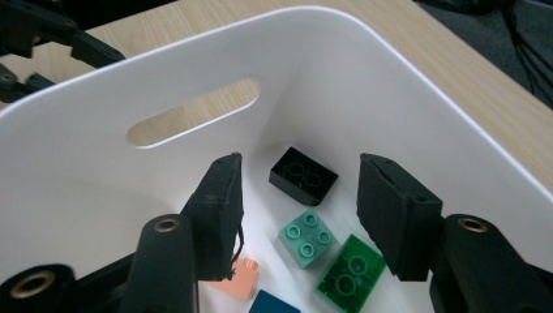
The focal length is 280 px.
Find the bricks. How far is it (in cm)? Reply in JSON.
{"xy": [308, 239], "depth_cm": 20.6}
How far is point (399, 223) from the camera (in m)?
0.074
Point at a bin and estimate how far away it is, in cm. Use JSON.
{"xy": [391, 72], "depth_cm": 13.2}
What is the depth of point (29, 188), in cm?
12.3
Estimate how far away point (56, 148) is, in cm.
13.1
